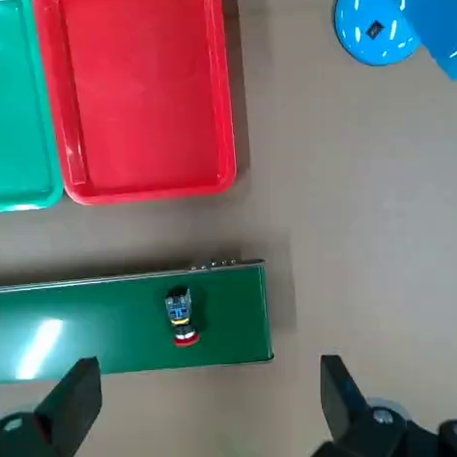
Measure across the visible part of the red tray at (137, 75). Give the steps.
Actual size: about 26.2 cm
Edges: (50, 100), (228, 83)
Apparent size = sqrt((228 - 50)^2 + (100 - 83)^2) = 179 px
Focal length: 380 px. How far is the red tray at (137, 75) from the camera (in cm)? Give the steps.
Distance from the camera = focal length * actual size / apparent size = 380 * 26.2 / 179 = 55.6 cm
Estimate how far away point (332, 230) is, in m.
0.606
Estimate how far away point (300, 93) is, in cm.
56.7
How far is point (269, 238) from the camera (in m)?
0.609
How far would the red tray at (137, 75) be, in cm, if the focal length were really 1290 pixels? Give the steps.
Distance from the camera = focal length * actual size / apparent size = 1290 * 26.2 / 179 = 188.8 cm
